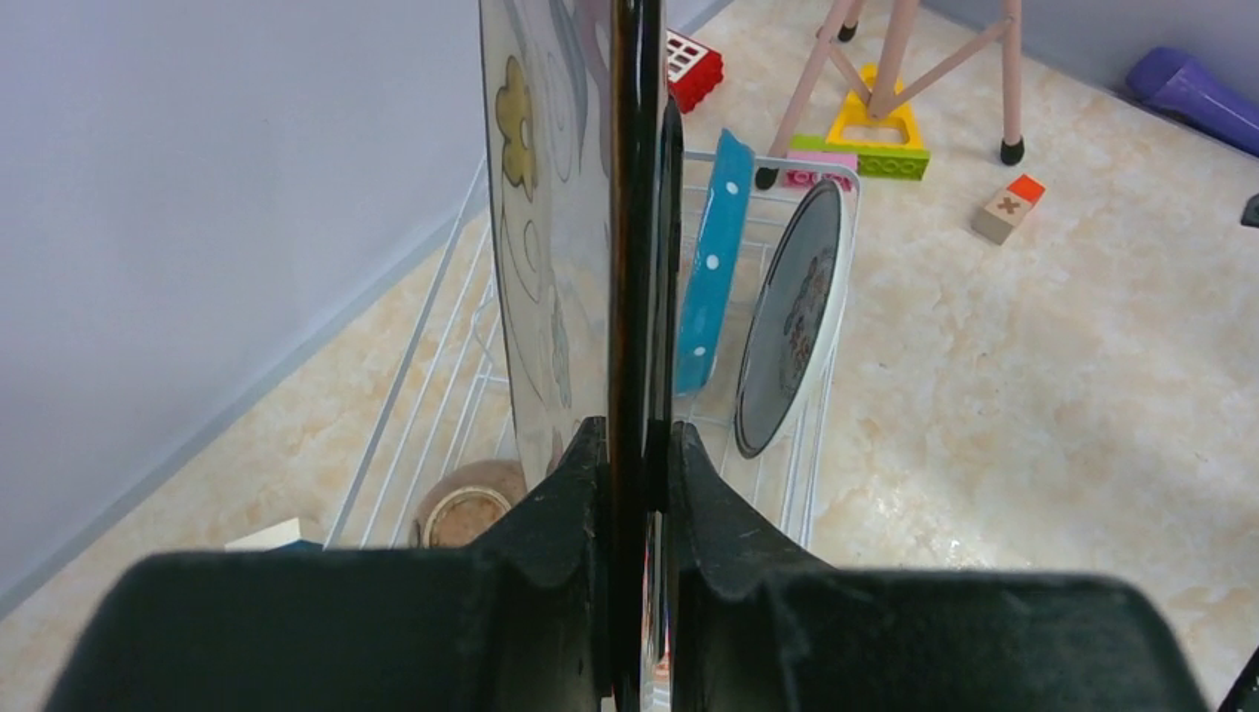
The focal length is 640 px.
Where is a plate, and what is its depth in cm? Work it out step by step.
Location: (793, 333)
Endpoints: (761, 451), (834, 183)
Span in the image = sqrt((834 - 761)^2 + (451 - 183)^2) = 278 px
Real span ≈ 17.3 cm
Distance from the camera = focal length * real span / span in the image = 640 * 17.3 / 278 = 39.8 cm
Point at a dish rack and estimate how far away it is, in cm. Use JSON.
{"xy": [443, 423], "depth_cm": 56.9}
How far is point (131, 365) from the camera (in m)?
0.53
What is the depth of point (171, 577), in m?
0.03
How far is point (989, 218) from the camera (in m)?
0.56
